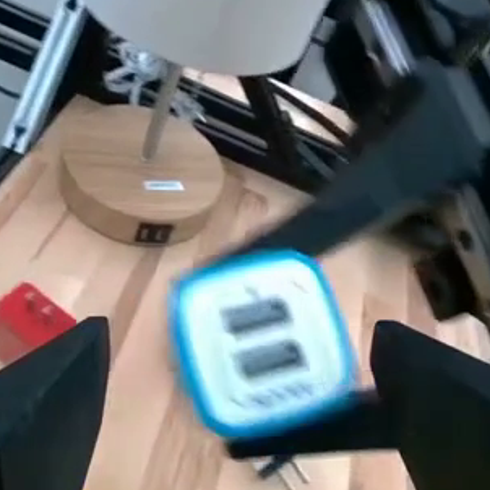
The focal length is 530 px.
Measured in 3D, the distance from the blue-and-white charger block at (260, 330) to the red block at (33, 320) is 23 cm.
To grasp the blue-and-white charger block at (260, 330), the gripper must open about 3 cm.
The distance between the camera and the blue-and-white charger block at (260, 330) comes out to 10 cm.
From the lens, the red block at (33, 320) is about 30 cm away.
